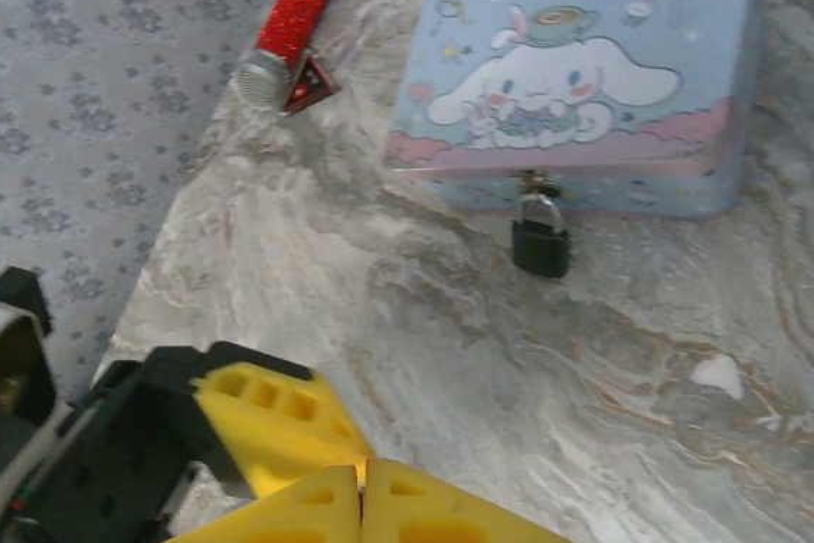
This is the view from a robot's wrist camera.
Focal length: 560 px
**Question:** For a 1.3 centimeters opening, is the padlock at (540, 244) narrow enough?
**Answer:** No.

**Question:** Can you see whether the padlock at (540, 244) or the red glittery tube at (264, 77) is farther from the camera?
**Answer:** The red glittery tube.

